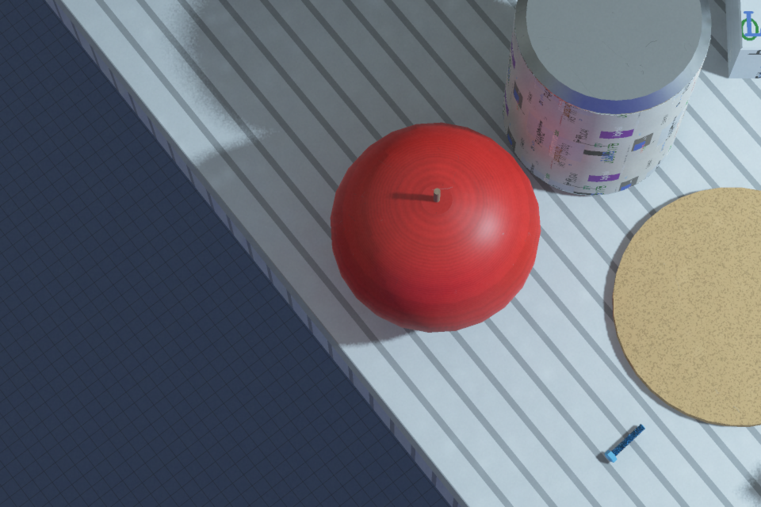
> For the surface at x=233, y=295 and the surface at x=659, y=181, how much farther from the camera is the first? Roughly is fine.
Depth difference is 819 millimetres.
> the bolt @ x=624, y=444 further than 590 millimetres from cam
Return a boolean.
True
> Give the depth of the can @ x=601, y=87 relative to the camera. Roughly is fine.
That's 815 millimetres.
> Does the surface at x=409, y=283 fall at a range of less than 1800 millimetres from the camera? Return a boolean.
True
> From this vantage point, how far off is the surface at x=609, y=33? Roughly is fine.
The surface at x=609, y=33 sits about 821 millimetres away.
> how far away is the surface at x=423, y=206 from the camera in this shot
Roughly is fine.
Its depth is about 837 millimetres.
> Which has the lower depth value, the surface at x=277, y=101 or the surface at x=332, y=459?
The surface at x=277, y=101, it seems.
